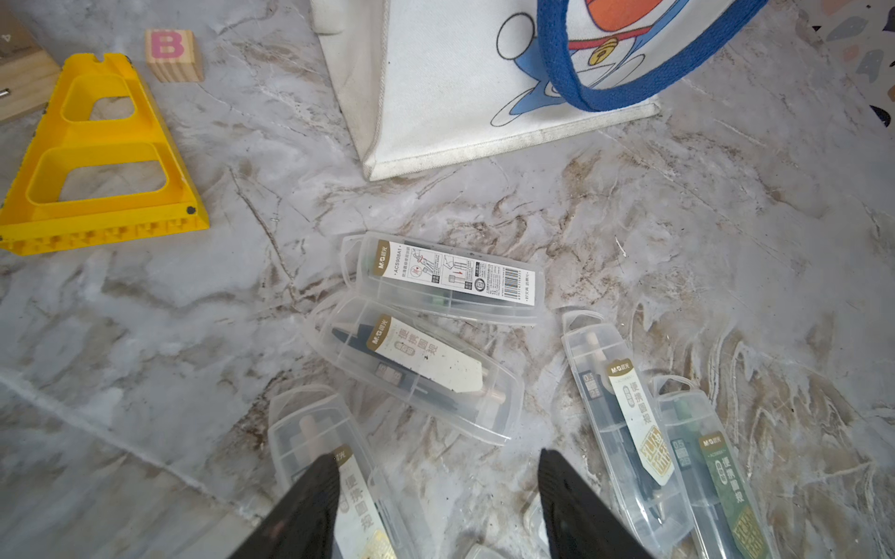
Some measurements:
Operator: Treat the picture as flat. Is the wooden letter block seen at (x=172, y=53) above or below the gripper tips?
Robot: above
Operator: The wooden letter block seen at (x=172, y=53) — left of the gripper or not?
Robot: yes
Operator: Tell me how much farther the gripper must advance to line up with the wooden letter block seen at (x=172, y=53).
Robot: 21 cm
